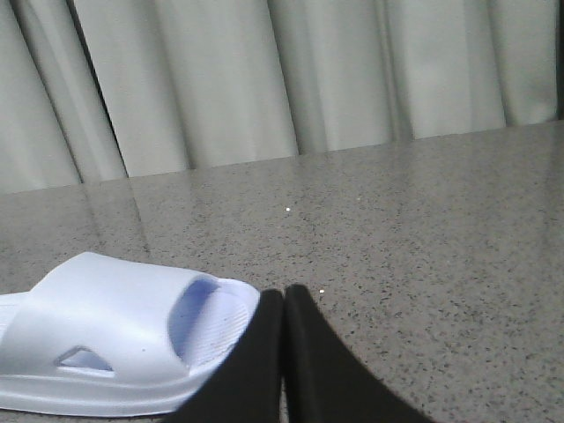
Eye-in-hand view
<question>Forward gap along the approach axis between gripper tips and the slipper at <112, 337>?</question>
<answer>8.4 cm</answer>
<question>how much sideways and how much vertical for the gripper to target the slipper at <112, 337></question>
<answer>left by 8.7 cm, down by 7.0 cm</answer>
